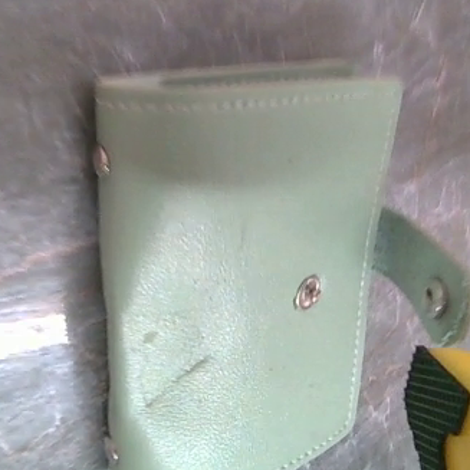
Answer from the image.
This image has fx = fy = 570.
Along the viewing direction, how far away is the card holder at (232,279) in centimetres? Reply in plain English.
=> Around 12.7 cm.
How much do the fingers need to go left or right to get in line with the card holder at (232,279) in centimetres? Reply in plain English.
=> I'd say 1.0 cm to the right.
